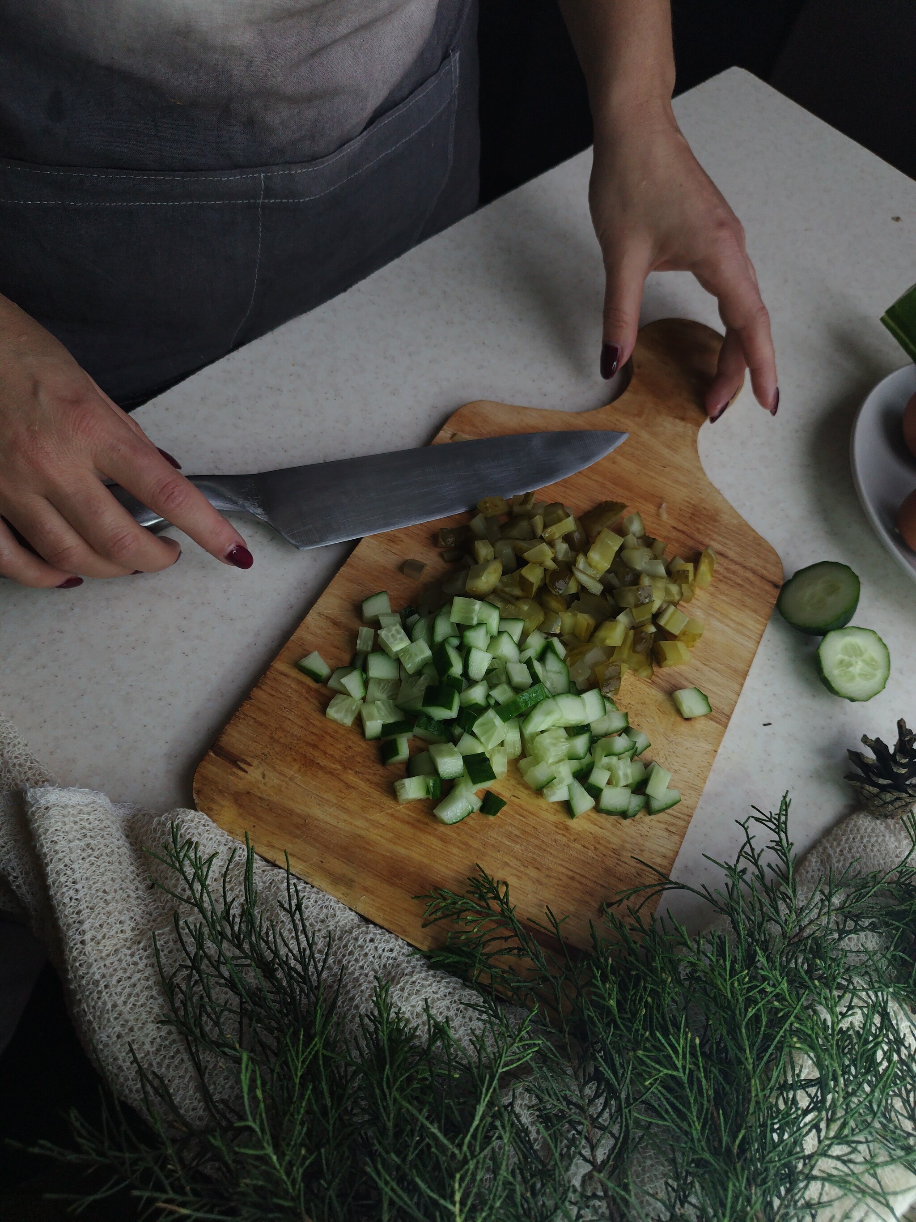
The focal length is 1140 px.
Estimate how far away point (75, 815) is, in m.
0.503
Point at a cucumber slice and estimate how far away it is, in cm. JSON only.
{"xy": [854, 662], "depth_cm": 59.8}
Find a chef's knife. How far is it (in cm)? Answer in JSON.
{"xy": [395, 485], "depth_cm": 59.8}
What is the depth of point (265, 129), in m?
0.590
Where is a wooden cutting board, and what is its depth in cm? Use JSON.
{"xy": [532, 832], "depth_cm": 55.2}
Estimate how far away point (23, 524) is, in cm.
52.7
